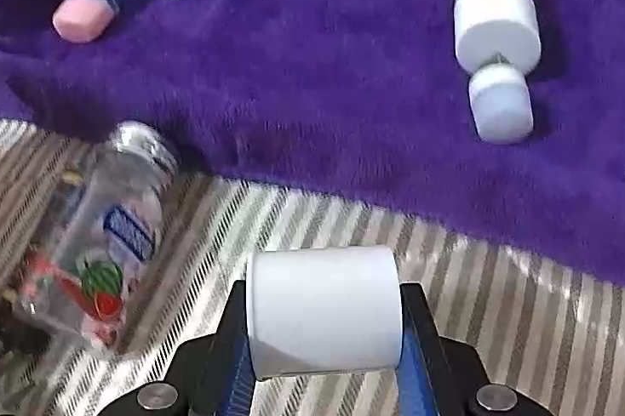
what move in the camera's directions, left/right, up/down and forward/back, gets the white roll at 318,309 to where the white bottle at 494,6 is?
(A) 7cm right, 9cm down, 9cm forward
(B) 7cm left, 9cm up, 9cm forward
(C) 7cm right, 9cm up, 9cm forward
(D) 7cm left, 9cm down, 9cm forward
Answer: C
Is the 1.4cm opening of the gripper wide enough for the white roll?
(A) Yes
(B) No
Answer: B
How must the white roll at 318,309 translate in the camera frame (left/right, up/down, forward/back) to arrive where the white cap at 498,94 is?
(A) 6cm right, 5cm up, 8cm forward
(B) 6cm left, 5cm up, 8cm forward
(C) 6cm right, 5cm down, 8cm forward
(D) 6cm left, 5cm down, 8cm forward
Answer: A
